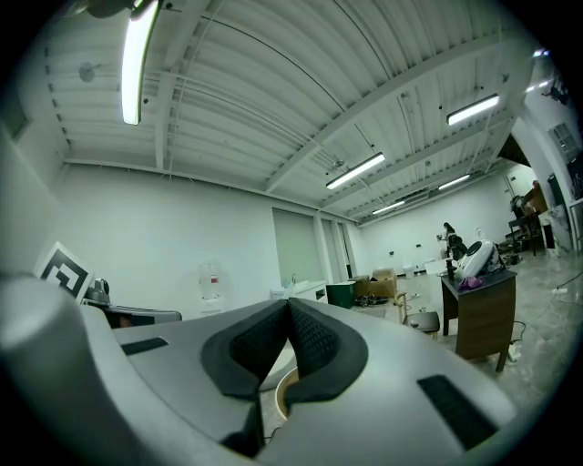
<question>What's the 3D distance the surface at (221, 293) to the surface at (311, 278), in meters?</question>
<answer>2.057</answer>
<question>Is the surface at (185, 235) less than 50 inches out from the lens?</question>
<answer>No</answer>
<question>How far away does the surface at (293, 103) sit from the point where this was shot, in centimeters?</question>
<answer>127.3</answer>
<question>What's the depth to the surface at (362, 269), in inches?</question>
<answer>174.6</answer>
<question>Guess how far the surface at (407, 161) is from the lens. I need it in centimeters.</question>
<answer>222.9</answer>
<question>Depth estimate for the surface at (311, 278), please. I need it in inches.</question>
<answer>125.0</answer>
